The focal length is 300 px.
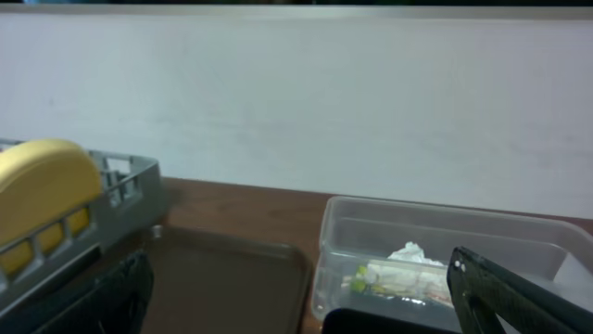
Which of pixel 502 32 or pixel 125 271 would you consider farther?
pixel 502 32

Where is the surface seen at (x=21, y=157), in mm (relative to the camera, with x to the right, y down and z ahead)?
(-290, -9, 318)

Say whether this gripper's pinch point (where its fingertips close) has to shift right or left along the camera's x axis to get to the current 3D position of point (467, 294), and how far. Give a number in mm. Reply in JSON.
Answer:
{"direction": "right", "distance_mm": 49}

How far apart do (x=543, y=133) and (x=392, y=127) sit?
0.891 ft

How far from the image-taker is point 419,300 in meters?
0.361

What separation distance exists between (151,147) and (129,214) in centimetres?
25.5

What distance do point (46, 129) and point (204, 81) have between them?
44.6cm

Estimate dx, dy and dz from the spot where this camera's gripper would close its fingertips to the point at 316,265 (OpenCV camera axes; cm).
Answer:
(3.4, 11.4, 35.1)

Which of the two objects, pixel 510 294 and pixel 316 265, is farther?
pixel 316 265

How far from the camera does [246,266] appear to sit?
1.441 ft

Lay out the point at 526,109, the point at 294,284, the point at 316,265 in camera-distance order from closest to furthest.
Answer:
the point at 294,284 → the point at 316,265 → the point at 526,109

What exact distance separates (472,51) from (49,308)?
24.85 inches

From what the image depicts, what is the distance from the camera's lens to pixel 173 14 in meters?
0.586

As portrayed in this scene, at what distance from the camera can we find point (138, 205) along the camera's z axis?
1.665ft

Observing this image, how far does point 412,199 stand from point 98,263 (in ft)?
1.900

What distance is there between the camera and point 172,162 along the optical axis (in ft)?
2.319

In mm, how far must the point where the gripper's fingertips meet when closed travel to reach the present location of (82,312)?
55

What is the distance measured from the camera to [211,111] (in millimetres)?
645

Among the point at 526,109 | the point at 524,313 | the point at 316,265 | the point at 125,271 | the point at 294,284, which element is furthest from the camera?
the point at 526,109

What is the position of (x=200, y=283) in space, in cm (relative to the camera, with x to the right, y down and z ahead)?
(-12.7, 16.0, 40.8)

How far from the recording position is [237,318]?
35.8cm

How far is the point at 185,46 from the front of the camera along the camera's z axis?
605 mm

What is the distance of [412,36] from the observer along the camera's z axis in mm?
531

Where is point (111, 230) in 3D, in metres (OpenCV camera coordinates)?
(-0.277, 0.099, 0.454)

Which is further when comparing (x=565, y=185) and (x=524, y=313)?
(x=565, y=185)

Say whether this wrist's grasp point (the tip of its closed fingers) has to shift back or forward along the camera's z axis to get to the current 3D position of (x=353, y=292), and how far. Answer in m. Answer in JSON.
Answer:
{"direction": "forward", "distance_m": 0.292}

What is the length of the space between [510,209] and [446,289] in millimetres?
366
